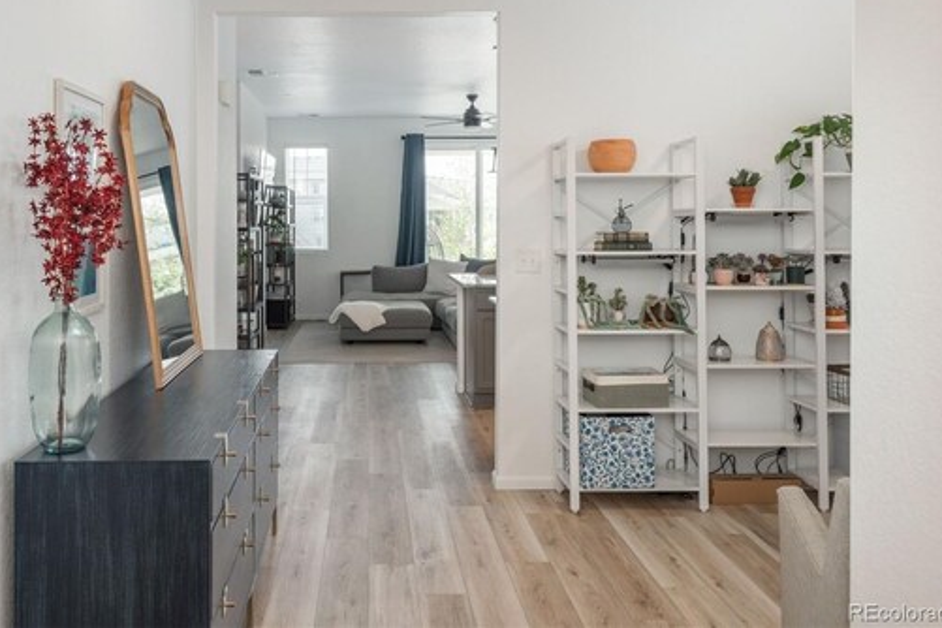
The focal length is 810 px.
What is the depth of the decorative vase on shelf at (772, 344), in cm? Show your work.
Opposite edges: (770, 321), (770, 362)
Physical size ≈ 20.3 cm
Apparent size = 362 − 321 = 41 px
Depth = focal length × physical size / apparent size = 810 × 20.3 / 41 = 401.0 cm
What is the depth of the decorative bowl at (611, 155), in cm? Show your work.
Opposite edges: (586, 155), (637, 155)
Physical size ≈ 24.4 cm
Apparent size = 637 − 586 = 51 px
Depth = focal length × physical size / apparent size = 810 × 24.4 / 51 = 387.5 cm
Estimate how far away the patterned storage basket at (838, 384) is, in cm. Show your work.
Opposite edges: (841, 363), (841, 404)
Physical size ≈ 19.6 cm
Apparent size = 404 − 363 = 41 px
Depth = focal length × physical size / apparent size = 810 × 19.6 / 41 = 387.2 cm
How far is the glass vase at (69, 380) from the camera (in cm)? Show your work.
Opposite edges: (64, 307), (64, 454)
Physical size ≈ 34.2 cm
Apparent size = 454 − 307 = 147 px
Depth = focal length × physical size / apparent size = 810 × 34.2 / 147 = 188.4 cm
